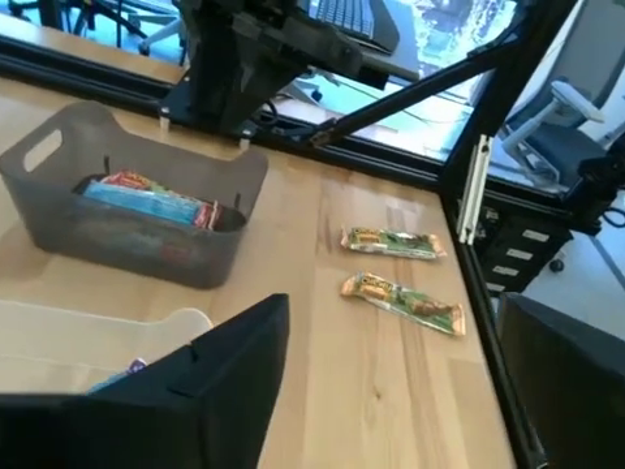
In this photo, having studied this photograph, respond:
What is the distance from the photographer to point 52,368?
1.044ft

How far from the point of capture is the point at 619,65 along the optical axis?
7.080ft

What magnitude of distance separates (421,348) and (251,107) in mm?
281

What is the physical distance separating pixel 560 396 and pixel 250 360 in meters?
0.058

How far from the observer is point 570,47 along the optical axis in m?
2.101

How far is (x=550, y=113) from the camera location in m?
2.138

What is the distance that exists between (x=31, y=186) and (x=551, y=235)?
71.5 cm

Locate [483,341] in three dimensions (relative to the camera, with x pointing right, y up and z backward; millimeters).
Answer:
(189, -118, -449)

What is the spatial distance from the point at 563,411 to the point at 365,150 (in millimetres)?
625

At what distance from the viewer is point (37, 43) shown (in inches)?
25.58

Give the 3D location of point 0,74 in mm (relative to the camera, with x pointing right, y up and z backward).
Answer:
(-406, 208, -578)

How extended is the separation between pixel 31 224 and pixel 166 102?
281mm

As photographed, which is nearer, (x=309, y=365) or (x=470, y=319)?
(x=309, y=365)

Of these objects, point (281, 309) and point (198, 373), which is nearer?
point (198, 373)

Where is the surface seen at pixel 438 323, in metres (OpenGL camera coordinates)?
(0.135, -0.095, -0.441)

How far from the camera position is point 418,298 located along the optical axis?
0.446 metres

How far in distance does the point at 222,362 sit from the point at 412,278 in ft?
1.474

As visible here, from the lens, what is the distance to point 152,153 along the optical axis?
18.28 inches

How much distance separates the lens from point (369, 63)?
0.880 meters

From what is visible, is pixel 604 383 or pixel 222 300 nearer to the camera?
pixel 604 383

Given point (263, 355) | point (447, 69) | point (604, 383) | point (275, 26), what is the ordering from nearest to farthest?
1. point (604, 383)
2. point (263, 355)
3. point (275, 26)
4. point (447, 69)

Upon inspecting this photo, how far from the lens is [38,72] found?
1.908 feet

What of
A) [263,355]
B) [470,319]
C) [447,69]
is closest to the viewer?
[263,355]
